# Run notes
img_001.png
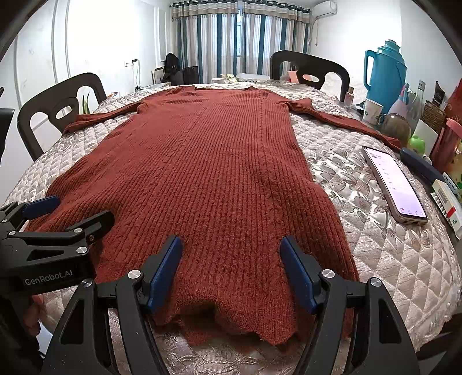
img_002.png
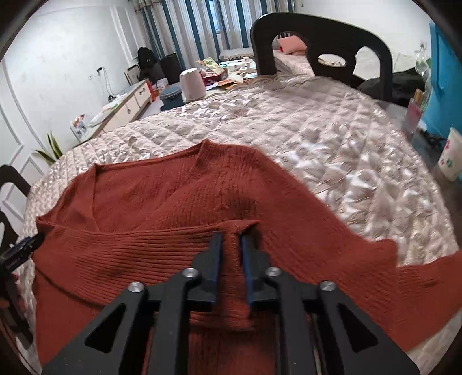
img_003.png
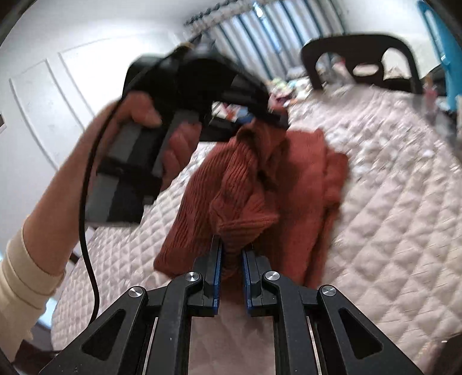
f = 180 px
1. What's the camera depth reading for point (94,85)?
Point (94,85) sits about 1294 mm away.
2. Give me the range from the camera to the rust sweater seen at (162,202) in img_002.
Looks like 162 mm.
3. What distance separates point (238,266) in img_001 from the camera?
Roughly 104 mm.
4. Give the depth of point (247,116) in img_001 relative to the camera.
I'd estimate 291 mm.
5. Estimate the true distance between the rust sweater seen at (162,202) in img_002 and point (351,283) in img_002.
170 mm or so.
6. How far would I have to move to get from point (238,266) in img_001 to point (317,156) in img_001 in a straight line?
Estimated: 189 mm.
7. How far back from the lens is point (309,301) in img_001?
That's 62 mm.
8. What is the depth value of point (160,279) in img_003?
That's 209 mm.
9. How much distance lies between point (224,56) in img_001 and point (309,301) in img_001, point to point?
Looks like 4504 mm.
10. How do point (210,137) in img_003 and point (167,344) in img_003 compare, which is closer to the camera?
Point (167,344) in img_003 is nearer.
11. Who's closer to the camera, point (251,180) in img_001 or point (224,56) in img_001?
Point (251,180) in img_001 is the nearer one.
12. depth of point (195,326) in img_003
143 mm, roughly.
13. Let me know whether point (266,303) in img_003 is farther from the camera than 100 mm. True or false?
False.
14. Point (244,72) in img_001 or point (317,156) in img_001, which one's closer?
I'd say point (317,156) in img_001.
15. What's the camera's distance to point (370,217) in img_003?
About 143 mm.
